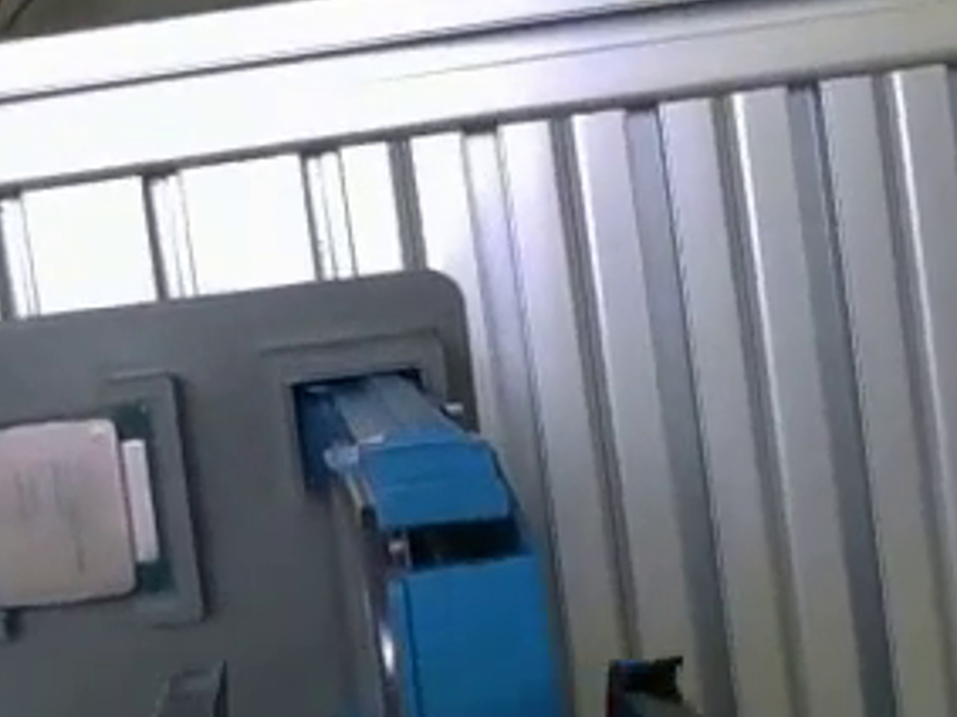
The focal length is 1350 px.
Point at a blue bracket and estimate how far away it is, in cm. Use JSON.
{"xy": [414, 468], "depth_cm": 19.7}
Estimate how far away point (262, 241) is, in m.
0.33
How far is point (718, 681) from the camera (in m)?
0.33
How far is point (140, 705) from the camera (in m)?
0.32
